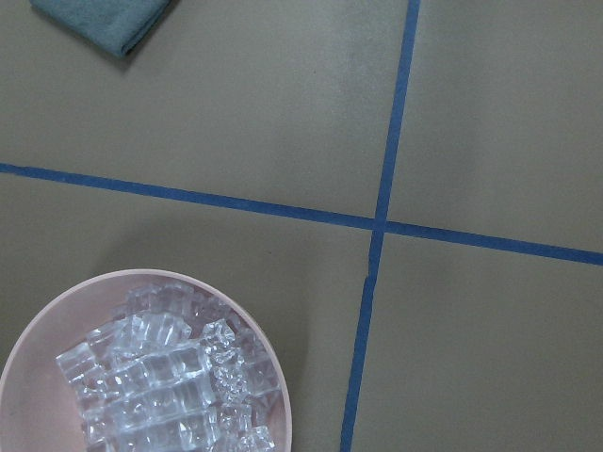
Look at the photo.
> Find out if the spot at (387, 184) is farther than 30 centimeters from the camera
Yes
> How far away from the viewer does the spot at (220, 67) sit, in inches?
15.6 inches
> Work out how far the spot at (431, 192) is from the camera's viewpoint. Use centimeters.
37.2 centimeters
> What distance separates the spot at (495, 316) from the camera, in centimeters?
36.1 centimeters
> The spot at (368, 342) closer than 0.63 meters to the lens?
Yes
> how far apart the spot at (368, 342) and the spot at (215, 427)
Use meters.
0.139 meters
